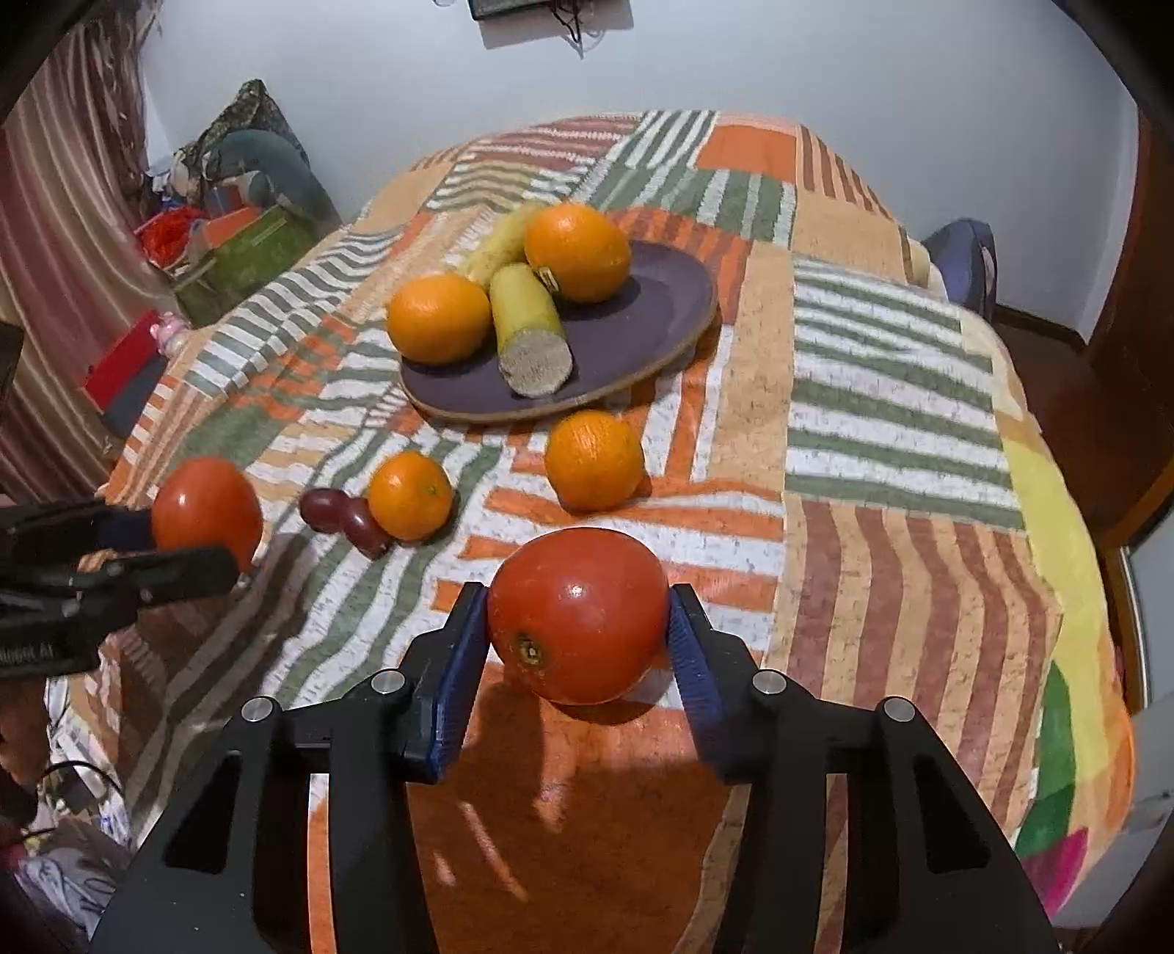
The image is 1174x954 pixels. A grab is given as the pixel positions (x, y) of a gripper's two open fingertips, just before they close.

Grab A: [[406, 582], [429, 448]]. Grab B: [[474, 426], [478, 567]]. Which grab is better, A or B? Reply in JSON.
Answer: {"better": "A", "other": "misses"}

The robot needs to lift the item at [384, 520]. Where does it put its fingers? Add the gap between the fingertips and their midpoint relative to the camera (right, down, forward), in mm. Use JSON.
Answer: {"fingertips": [[364, 547], [473, 467]], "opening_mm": 56, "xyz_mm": [-64, 8, 178]}

